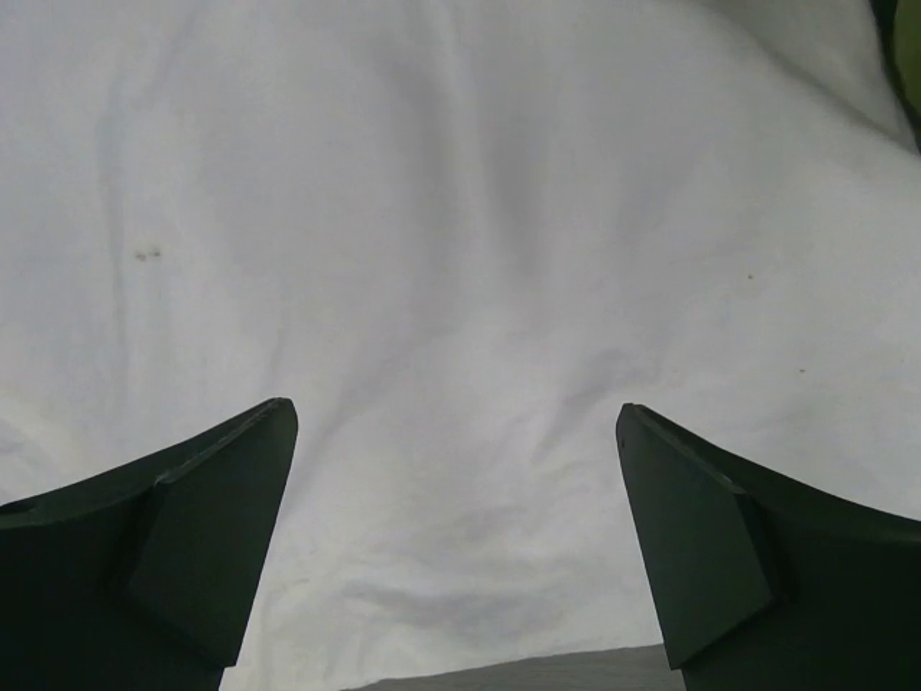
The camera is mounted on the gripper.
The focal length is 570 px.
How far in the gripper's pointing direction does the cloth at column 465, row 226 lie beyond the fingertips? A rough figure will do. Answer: 6in.
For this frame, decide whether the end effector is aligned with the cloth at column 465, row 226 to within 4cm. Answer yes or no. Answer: No.
